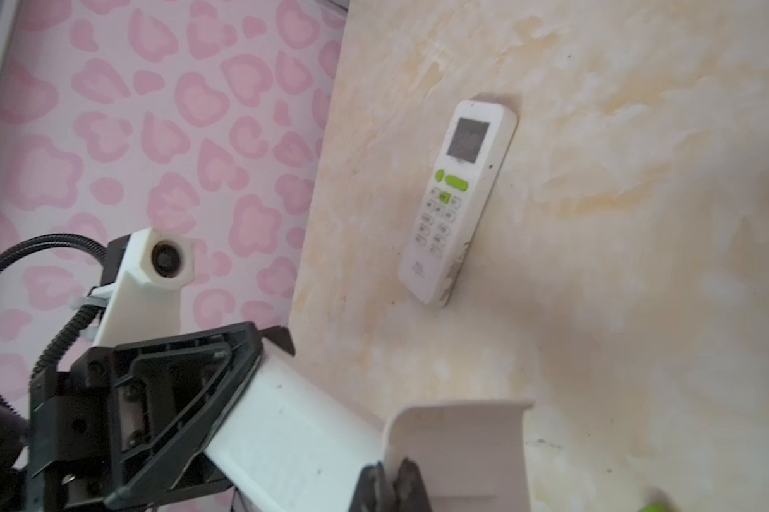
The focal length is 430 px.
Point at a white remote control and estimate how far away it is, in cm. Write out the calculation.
Pixel: (461, 199)
Endpoints: (416, 295), (491, 103)
Apparent size = √((491 − 416)² + (295 − 103)²) = 206 px
Real size ≈ 13.8 cm
Distance = focal length × real size / apparent size = 430 × 13.8 / 206 = 28.8 cm
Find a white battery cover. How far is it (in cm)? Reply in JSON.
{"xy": [471, 459], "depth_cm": 9.7}
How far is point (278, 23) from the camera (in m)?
0.67
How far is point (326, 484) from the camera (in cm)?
15.9
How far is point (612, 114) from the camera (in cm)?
22.4
